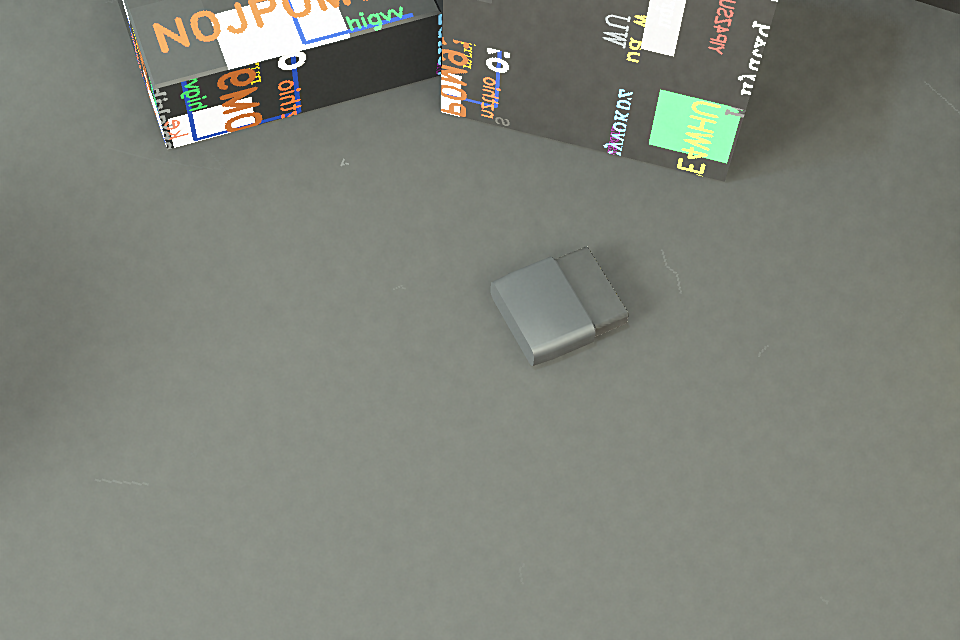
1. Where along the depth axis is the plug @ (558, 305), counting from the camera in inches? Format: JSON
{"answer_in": 17.3}
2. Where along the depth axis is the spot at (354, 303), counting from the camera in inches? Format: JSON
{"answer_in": 17.6}
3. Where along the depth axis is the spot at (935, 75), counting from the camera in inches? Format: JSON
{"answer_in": 19.4}
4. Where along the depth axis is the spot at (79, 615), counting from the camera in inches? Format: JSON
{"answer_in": 15.8}
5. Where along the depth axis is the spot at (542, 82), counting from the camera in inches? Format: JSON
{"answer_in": 17.9}
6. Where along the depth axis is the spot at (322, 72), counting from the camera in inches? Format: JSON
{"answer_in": 18.3}
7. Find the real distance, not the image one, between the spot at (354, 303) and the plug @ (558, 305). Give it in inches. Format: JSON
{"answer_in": 2.2}
